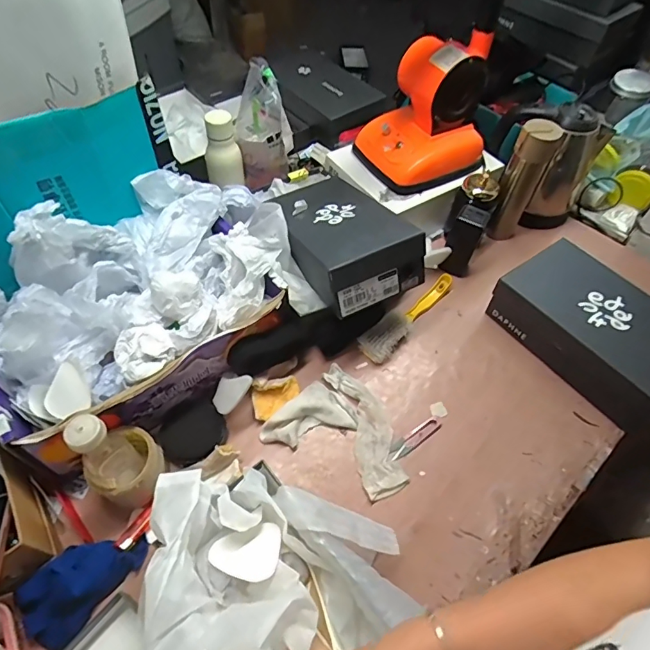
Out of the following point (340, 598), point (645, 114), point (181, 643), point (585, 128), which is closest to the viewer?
point (181, 643)

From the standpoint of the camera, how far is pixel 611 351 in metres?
0.677

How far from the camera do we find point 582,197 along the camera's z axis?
102.0cm

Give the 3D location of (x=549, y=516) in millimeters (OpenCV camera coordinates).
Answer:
(310, 266, 634)

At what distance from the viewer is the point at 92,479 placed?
57.5 centimetres

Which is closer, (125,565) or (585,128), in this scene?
(125,565)

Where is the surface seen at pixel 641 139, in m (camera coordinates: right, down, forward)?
(0.717, -0.421, 1.037)

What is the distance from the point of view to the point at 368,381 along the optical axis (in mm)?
759

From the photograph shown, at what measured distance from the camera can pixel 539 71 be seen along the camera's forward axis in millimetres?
1045

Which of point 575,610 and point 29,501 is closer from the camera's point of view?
point 575,610

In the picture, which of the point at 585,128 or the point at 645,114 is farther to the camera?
the point at 645,114

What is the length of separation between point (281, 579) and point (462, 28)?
0.999m

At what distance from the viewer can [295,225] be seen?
74.5cm

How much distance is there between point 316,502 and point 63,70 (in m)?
0.610

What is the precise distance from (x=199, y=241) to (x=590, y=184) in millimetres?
850

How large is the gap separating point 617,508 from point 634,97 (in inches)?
36.63

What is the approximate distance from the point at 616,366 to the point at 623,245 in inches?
17.17

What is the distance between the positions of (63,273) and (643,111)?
1.255m

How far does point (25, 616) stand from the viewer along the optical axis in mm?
543

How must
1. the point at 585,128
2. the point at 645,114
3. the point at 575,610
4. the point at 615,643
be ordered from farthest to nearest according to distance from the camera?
the point at 645,114 → the point at 585,128 → the point at 575,610 → the point at 615,643

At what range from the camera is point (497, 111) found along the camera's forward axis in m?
0.984

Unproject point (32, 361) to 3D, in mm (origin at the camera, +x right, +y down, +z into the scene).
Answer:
(-394, 49, 615)

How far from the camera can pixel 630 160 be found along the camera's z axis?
101.5 cm
